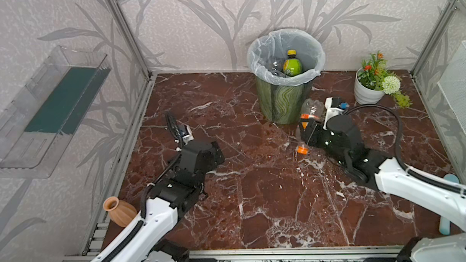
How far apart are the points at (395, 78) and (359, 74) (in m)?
0.128
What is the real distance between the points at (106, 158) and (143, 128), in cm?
15.5
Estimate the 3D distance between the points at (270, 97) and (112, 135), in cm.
59.9
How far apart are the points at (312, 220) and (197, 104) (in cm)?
60.6
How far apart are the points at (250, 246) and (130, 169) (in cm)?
47.4
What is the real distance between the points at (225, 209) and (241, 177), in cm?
11.4
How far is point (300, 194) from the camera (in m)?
0.891
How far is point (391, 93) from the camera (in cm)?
99.5
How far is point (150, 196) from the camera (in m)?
0.569
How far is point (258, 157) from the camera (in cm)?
97.5
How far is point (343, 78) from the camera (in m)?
1.221
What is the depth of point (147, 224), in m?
0.511
